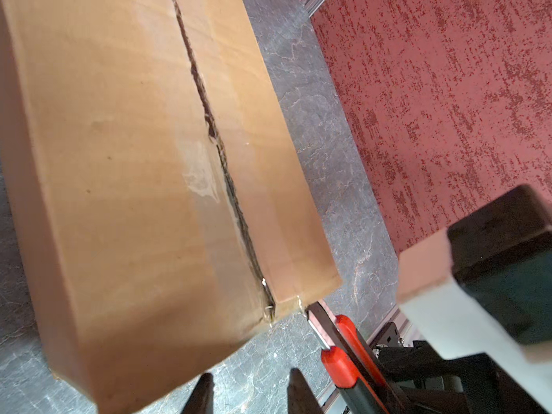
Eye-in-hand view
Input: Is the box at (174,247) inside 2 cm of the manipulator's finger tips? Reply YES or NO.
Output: NO.
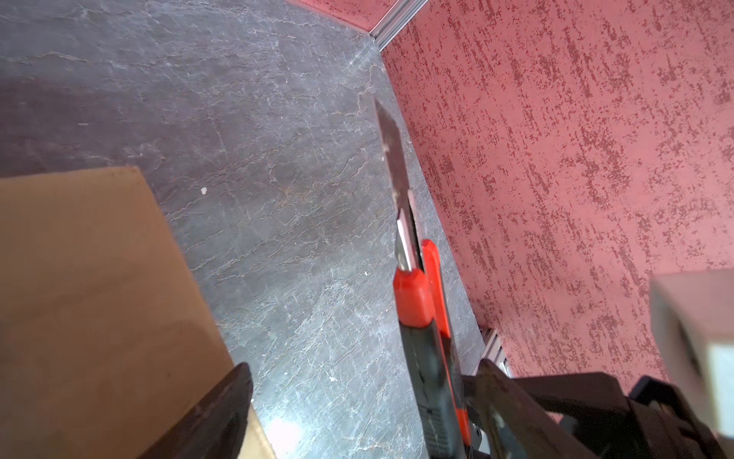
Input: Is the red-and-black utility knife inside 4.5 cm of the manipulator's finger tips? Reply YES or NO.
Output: YES.
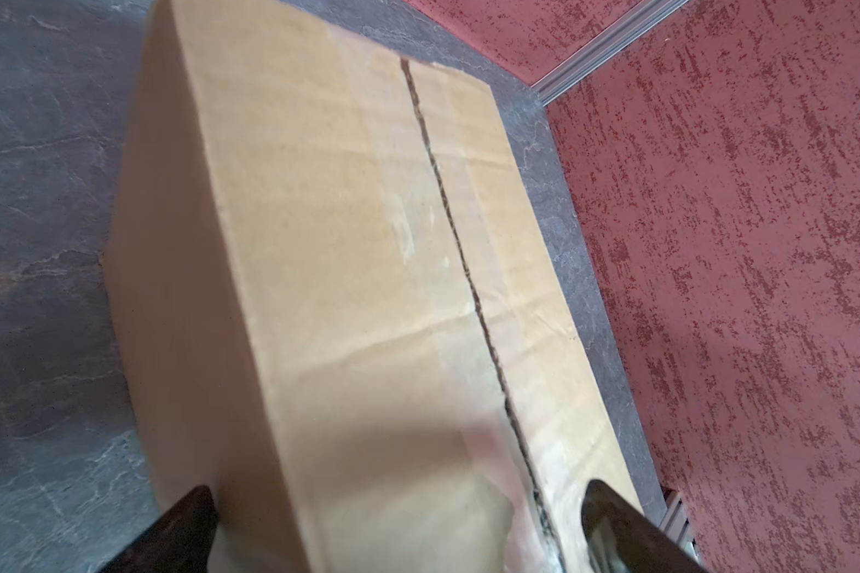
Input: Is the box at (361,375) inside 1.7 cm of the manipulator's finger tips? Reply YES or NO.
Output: NO.
